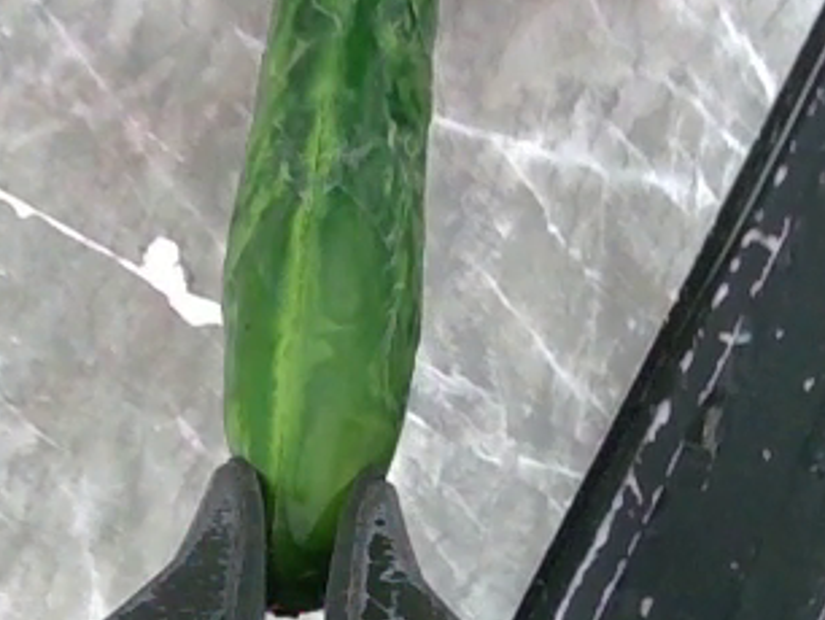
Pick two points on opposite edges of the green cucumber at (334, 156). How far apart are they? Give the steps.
Real span ≈ 2.6 cm
Opposite edges: (249, 151), (424, 163)
Span in pixels = √((424 − 249)² + (163 − 151)²) = 175 px
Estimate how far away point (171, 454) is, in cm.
30.8
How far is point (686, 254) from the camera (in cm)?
33.1
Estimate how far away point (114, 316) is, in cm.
31.6
